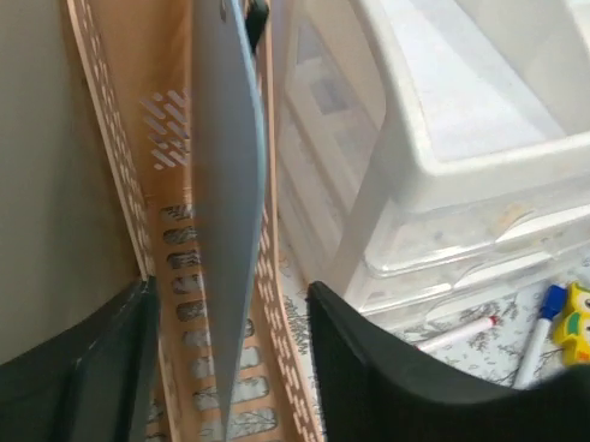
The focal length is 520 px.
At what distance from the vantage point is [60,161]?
0.655 ft

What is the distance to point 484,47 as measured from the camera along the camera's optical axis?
0.302 meters

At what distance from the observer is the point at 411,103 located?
8.66 inches

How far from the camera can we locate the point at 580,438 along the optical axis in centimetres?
3.8

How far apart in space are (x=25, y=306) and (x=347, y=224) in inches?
7.63

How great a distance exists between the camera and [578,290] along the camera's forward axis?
44.1cm

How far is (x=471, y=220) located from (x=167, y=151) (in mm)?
237

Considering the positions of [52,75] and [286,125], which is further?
[286,125]

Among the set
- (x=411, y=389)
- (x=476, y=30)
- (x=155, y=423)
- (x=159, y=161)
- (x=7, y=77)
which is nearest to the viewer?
(x=411, y=389)

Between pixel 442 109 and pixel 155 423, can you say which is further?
pixel 155 423

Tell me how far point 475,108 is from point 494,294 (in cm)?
21.4

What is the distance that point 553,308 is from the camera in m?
0.437

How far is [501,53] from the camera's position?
0.980 feet

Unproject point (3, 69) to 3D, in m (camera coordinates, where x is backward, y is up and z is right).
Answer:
(-0.140, 0.044, -0.084)

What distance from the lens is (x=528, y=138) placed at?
268 mm

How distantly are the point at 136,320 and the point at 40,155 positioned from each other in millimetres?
96

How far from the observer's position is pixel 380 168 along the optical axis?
0.252 metres

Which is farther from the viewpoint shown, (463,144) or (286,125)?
(286,125)

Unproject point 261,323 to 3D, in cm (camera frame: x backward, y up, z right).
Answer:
(-40.0, -7.9, -2.7)

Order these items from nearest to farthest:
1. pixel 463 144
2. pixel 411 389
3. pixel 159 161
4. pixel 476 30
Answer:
pixel 411 389 → pixel 463 144 → pixel 476 30 → pixel 159 161

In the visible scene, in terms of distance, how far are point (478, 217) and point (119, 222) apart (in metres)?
0.207

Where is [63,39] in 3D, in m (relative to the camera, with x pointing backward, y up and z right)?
(-0.209, 0.077, -0.098)

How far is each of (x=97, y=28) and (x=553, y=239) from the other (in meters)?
0.317
